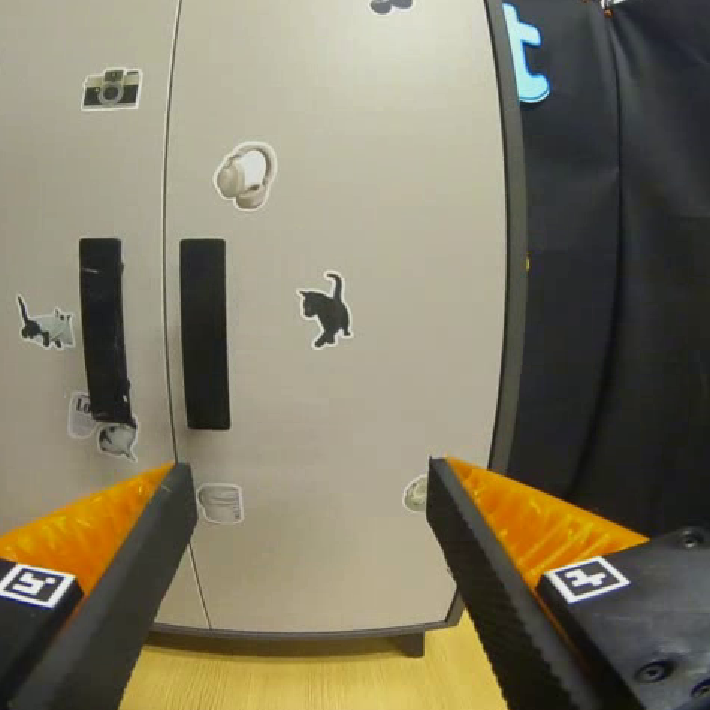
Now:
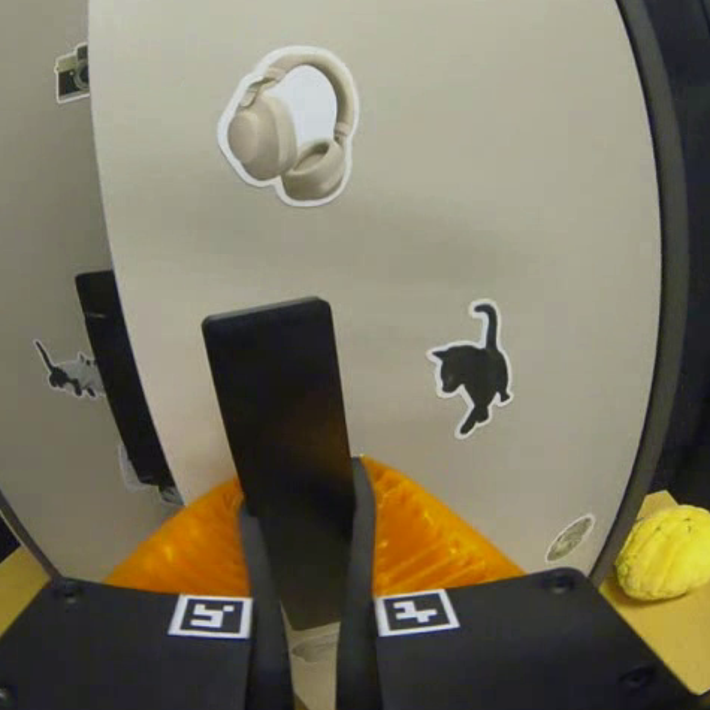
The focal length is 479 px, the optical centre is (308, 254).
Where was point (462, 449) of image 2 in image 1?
[319, 360]
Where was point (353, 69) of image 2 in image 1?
[277, 153]
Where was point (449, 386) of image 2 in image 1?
[308, 313]
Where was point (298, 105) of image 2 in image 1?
[248, 167]
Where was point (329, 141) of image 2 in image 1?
[259, 184]
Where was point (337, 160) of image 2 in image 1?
[262, 192]
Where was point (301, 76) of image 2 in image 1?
[251, 155]
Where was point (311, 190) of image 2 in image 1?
[248, 204]
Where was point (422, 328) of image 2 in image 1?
[293, 273]
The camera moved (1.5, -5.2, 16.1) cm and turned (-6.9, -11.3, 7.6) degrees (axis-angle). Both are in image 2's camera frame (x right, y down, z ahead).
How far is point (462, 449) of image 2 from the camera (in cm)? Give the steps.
Same point in image 1: (319, 360)
Lens distortion: too large to triangulate
Estimated depth ≈ 15.5 cm
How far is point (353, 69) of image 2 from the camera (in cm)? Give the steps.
Same point in image 1: (277, 153)
Lens distortion: too large to triangulate
Estimated depth ≈ 12.9 cm
